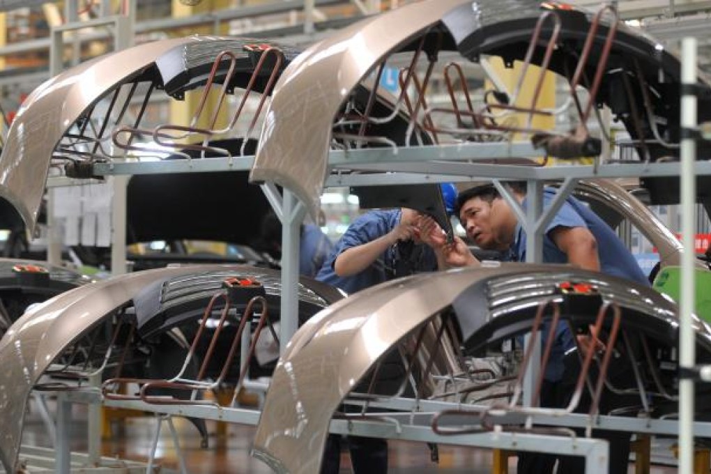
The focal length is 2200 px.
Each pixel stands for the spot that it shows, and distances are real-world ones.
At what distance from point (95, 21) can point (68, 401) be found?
504cm

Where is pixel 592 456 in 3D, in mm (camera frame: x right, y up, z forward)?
(616, -571, 5739)

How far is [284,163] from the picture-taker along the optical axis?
6.61m

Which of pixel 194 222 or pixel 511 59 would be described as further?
pixel 194 222

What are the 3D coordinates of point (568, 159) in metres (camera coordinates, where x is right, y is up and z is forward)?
(0.58, 0.21, 5.99)

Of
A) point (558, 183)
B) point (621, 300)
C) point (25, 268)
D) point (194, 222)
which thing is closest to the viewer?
point (621, 300)

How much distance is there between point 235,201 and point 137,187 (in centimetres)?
72

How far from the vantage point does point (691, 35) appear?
12249mm

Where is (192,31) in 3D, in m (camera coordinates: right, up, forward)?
(-1.57, 1.98, 21.22)

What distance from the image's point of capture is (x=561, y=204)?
7209mm

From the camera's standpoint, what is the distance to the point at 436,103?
74.4 ft

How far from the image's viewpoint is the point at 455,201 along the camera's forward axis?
9093 mm

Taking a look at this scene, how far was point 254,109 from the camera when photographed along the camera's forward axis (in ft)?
91.5

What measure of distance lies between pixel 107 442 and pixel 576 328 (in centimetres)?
940

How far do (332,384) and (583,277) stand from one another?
32.6 inches

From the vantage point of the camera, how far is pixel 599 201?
412 inches

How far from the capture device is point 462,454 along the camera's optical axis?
15682 millimetres

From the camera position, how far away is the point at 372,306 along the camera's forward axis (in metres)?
6.53

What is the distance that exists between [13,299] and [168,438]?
6571 millimetres

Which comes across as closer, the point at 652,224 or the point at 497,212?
the point at 497,212

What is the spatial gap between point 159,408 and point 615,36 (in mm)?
2450

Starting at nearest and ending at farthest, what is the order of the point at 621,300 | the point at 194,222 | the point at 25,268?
the point at 621,300
the point at 25,268
the point at 194,222

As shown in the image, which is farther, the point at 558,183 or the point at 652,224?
the point at 652,224
